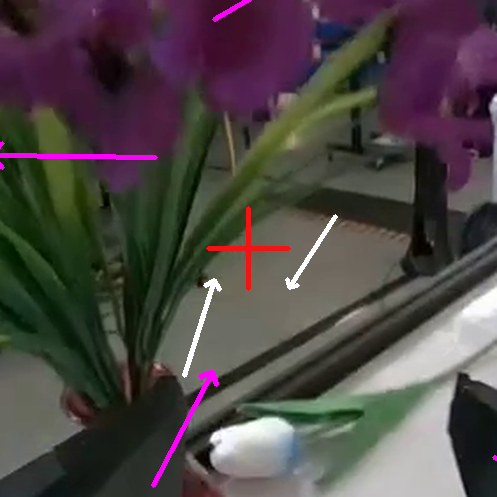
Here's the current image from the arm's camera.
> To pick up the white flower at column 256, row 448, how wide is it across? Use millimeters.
30 mm
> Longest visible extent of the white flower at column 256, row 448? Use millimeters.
48 mm
